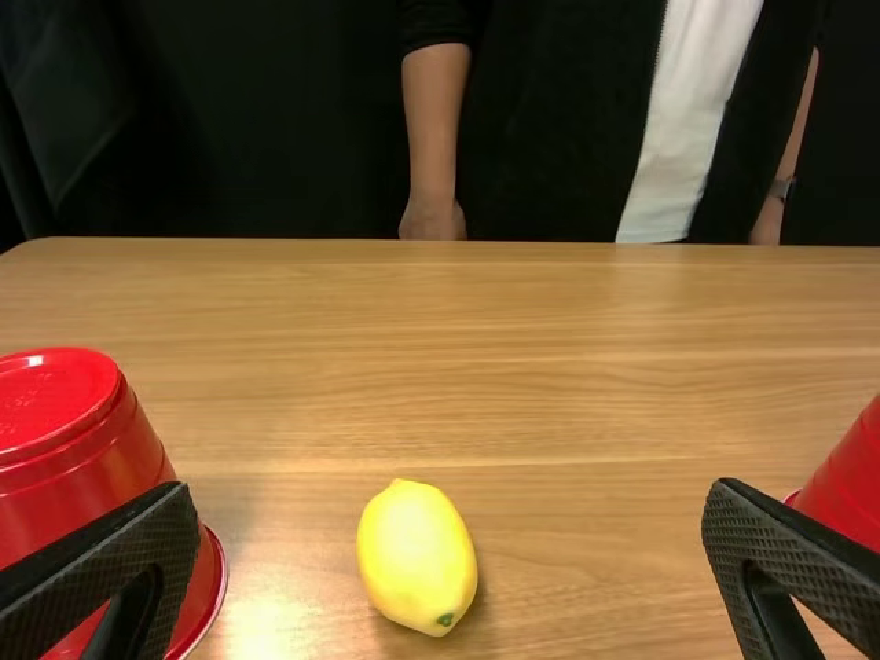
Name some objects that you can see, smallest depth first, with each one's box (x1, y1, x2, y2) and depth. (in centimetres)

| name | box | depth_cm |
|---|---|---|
| red plastic cup | [0, 348, 227, 660] | 16.9 |
| yellow lemon | [358, 480, 477, 637] | 21.2 |
| red plastic cup | [785, 396, 880, 553] | 24.4 |

